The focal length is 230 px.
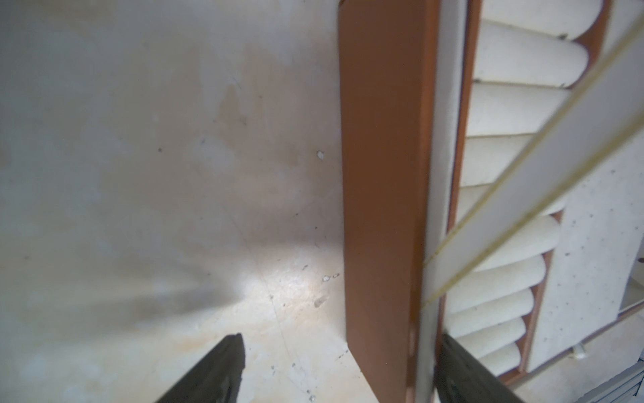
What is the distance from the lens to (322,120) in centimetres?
10.4

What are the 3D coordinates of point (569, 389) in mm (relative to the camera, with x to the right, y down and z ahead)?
(353, 243, 328)

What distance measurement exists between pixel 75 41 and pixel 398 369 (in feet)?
0.492

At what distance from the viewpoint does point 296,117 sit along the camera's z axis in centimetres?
9.9

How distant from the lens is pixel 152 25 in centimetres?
7.6

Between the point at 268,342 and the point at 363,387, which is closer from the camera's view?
the point at 268,342

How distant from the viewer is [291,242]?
11.2 centimetres

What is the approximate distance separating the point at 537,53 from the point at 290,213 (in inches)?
4.13

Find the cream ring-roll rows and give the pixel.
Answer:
(522, 55)

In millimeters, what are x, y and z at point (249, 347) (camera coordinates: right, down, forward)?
(-41, 66, 117)

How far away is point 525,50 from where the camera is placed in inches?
2.79

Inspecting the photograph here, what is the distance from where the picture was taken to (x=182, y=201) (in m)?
0.091

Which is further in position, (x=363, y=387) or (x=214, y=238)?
(x=363, y=387)

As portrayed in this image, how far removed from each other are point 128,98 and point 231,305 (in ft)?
0.285

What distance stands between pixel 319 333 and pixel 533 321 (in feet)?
0.360

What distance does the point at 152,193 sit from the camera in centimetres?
8.7

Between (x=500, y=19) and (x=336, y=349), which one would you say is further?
(x=336, y=349)

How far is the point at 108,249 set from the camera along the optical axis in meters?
0.085
